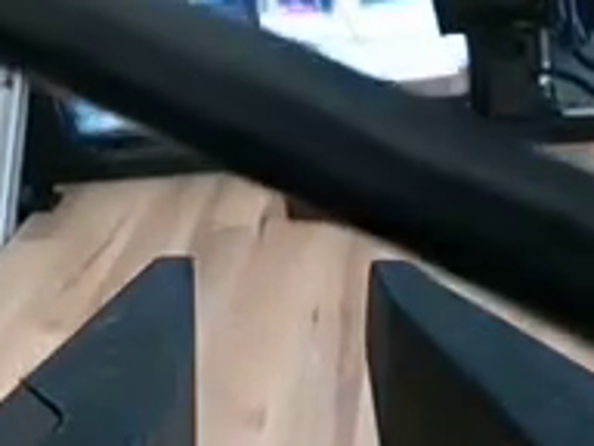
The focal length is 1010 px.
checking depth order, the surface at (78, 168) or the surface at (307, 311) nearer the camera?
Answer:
surface at (307, 311)
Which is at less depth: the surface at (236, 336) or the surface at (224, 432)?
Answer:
surface at (224, 432)
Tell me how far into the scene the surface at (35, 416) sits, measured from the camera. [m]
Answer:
0.069
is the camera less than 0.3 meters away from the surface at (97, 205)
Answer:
no
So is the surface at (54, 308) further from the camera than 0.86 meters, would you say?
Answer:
no
